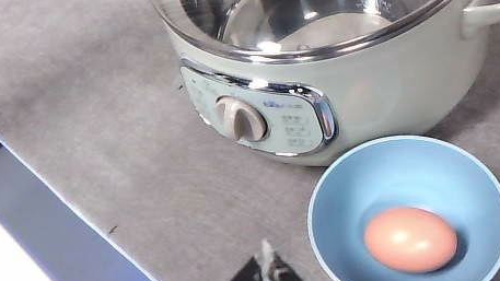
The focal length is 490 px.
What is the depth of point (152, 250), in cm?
40.0
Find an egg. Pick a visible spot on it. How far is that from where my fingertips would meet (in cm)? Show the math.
Where the fingertips would meet: at (266, 267), depth ≈ 13.4 cm
Egg: at (409, 237), depth ≈ 32.0 cm
Forward = object depth - fingertip depth = 32.0 - 13.4 = 18.6 cm
Right of the fingertips ≈ 9.2 cm
Down from the fingertips ≈ 1.7 cm
Straight-line distance = sqrt(forward^2 + right^2 + down^2) = sqrt(18.6^2 + 9.2^2 + 1.7^2) = 20.8 cm
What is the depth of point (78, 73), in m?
0.54
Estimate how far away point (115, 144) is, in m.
0.47
